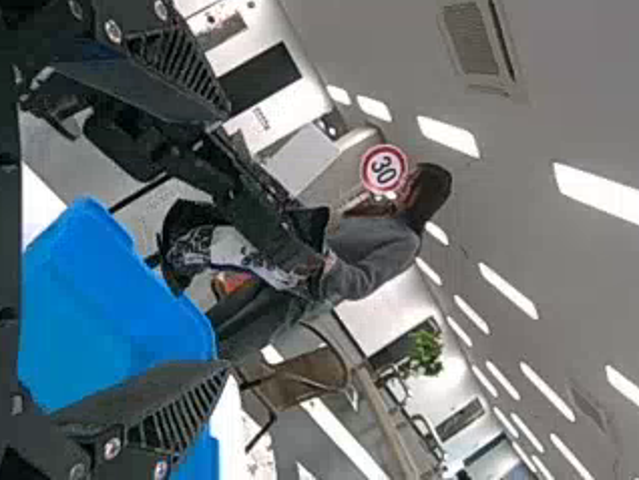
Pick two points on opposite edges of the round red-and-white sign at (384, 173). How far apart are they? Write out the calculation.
Physical size ≈ 42.6 cm
Endpoints: (384, 145), (384, 191)
Size in the image = 191 - 145 = 46 px
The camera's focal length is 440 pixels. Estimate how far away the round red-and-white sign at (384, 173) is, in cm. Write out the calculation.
Depth = focal length × physical size / size in the image = 440 × 42.6 / 46 = 407.5 cm
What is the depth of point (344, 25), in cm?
533.4
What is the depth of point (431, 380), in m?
7.767
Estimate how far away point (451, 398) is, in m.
7.789
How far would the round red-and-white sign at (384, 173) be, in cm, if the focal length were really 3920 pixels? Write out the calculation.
Depth = focal length × physical size / size in the image = 3920 × 42.6 / 46 = 3630.3 cm
